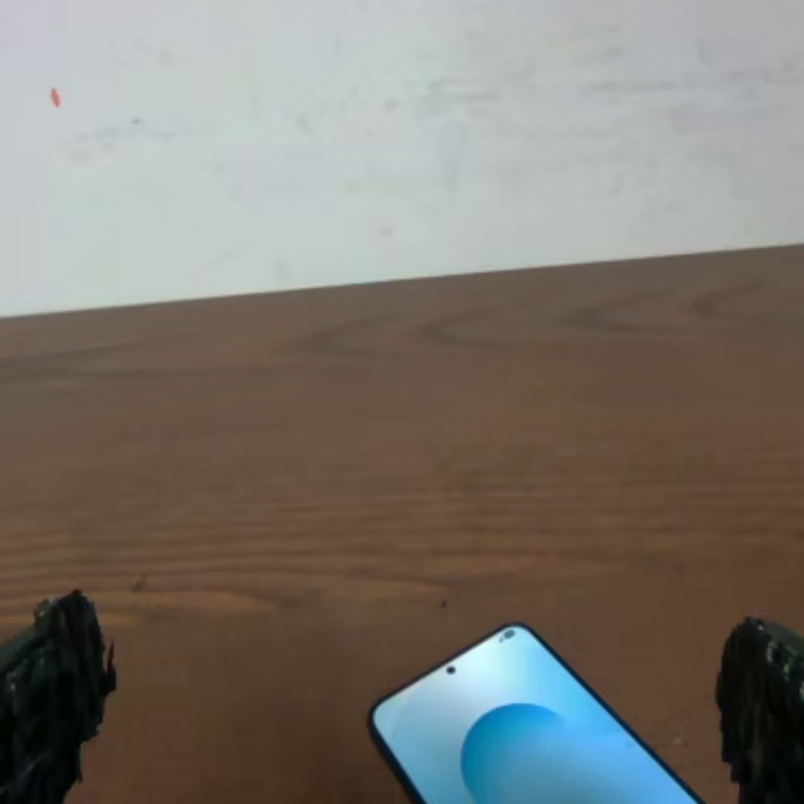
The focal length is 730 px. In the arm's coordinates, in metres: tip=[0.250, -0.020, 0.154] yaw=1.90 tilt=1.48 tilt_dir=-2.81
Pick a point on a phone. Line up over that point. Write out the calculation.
Phone: pixel (492, 733)
Spot straight below the gripper: below the image
Gap right in the image ~ 0.019 m
Gap up in the image ~ 0.091 m
Image right, in the arm's axes = (cos(yaw), sin(yaw)) = (cos(1.90), sin(1.90)) = (-0.323, 0.946)
Image up, in the arm's axes = (-sin(yaw), cos(yaw)) = (-0.946, -0.323)
Move = gap right * image right + gap up * image up = 0.019 * (-0.323, 0.946) + 0.091 * (-0.946, -0.323) = (-0.092, -0.011) m
Goal = tip + move = (0.250, -0.020) + (-0.092, -0.011) = (0.158, -0.031) m
Distance to move = sqrt((-0.092)**2 + (-0.011)**2) = 0.093 m
Lined up before moving (within 0.02 m)? 0.093 >= 0.02, so no
